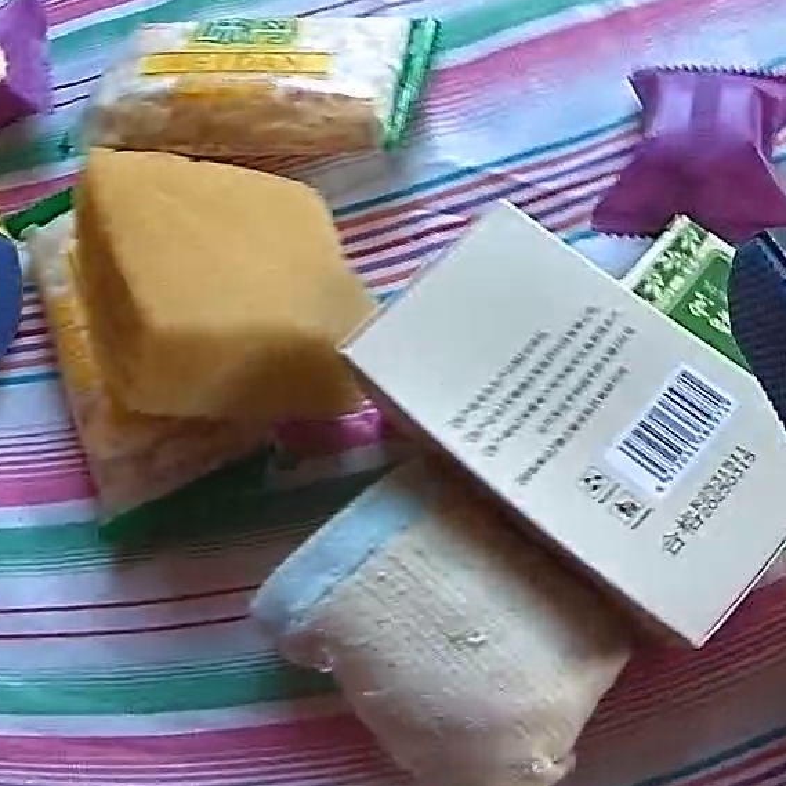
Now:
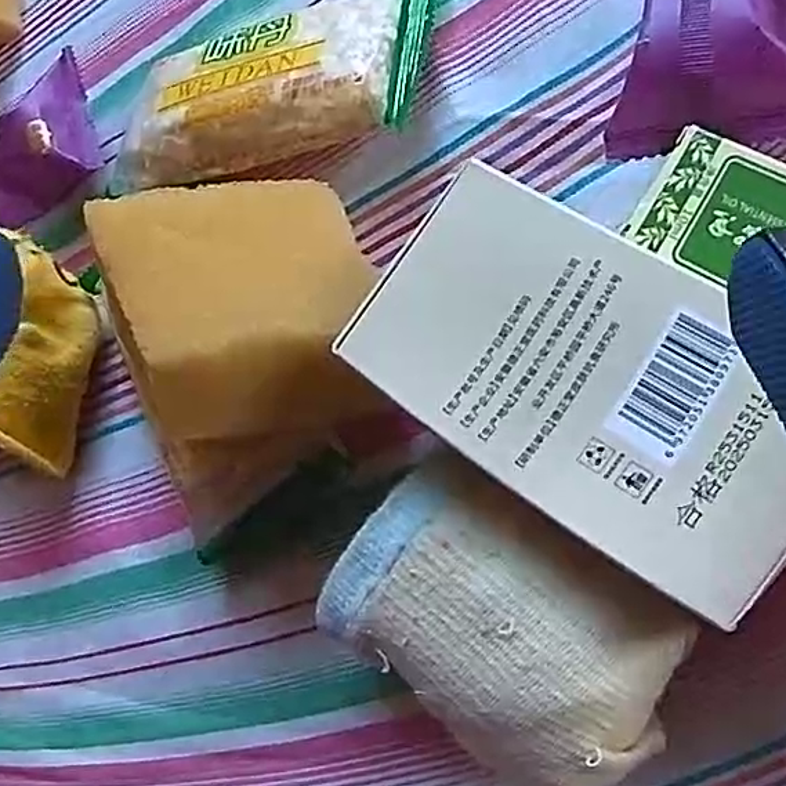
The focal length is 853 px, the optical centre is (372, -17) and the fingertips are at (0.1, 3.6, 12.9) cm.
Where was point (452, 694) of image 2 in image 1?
[406, 696]
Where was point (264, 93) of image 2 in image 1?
[265, 87]
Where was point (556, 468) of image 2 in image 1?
[554, 490]
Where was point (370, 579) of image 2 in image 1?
[329, 577]
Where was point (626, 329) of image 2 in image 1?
[632, 375]
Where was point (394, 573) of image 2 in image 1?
[359, 574]
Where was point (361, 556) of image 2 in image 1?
[320, 553]
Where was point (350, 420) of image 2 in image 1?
[301, 421]
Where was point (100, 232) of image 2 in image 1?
[99, 183]
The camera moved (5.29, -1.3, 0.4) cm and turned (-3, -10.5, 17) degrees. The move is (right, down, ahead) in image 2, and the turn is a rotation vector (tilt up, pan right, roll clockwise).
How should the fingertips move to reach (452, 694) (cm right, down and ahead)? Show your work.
Same point in image 1: (406, 696)
Lens distortion: too large to triangulate
Depth by eye ≈ 11.8 cm
Right of the camera ≈ 1.5 cm
Down from the camera ≈ 13.3 cm
From the fingertips = (right, down, depth) - fingertips = (1.5, 13.3, 11.8) - (0.1, 3.6, 12.9) = (1.4, 9.7, -1.1) cm
Between the fingers? no
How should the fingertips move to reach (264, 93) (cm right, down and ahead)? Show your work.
Same point in image 1: (265, 87)
Lens distortion: small
With the camera's turn undone = (265, 87) rotated by (3, 10.5, -17) degrees = (448, 46)
Parallax in x = 448 - 264 = 184 px
Pixels from centre = 448 - 372 = 76 px
Depth = (focal length · move right - pixels from centre · move ahead) / parallax = (853 · 5.29 - 76 · 0.4) / 184 = (4512.37 - 30.4) / 184 = 4481.97 / 184 = 24.4 cm
Right of the camera = (x - centre x) · depth / focal length = (264 - 372) · 24.4 / 853 = -3.1 cm
Down from the camera = (y - centre y) · depth / focal length = (93 - (-17)) · 24.4 / 853 = 3.1 cm
From the fingertips = (right, down, depth) - fingertips = (-3.1, 3.1, 24.4) - (0.1, 3.6, 12.9) = (-3.2, -0.5, 11.5) cm
Between the fingers? no
